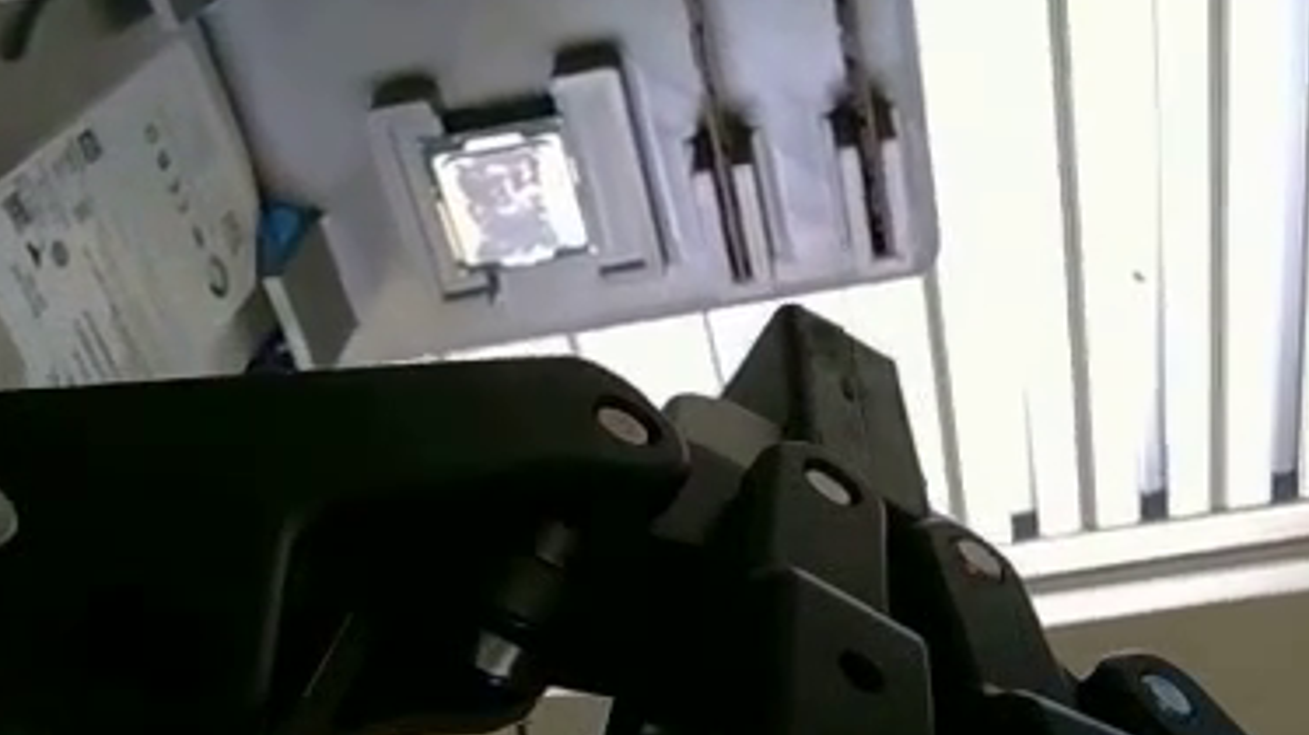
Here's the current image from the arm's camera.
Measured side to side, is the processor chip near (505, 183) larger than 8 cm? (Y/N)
N

